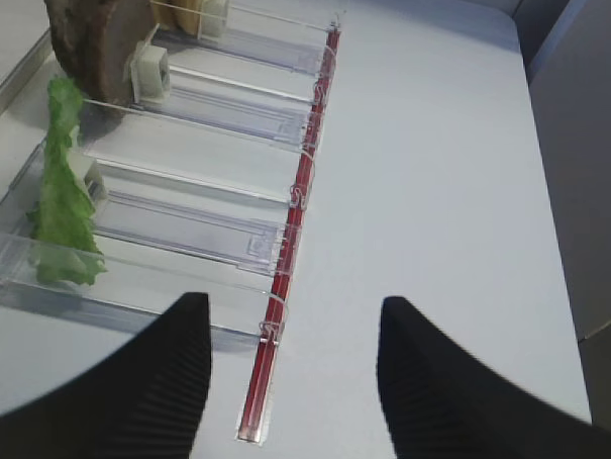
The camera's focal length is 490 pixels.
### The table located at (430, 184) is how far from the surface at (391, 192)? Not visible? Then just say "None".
0.036m.

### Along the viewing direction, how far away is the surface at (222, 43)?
0.462m.

